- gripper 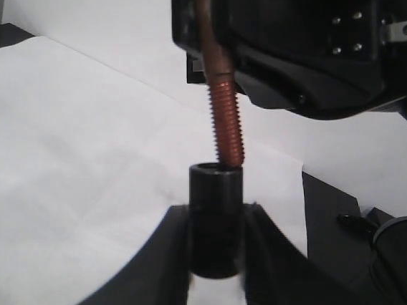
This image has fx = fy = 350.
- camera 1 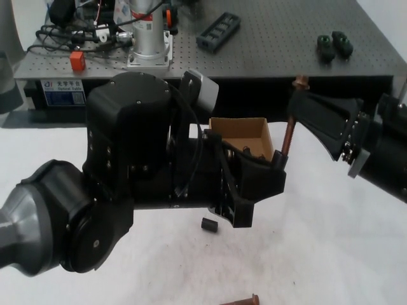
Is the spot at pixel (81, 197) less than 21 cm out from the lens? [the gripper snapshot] no
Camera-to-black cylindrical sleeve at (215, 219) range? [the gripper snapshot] ~10.5 cm
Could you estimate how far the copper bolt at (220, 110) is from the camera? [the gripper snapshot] ~11.0 cm
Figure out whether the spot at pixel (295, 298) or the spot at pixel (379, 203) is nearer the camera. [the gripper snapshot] the spot at pixel (295, 298)
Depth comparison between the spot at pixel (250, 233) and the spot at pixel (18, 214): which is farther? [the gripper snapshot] the spot at pixel (18, 214)
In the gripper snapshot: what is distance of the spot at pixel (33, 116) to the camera ~50.1 cm
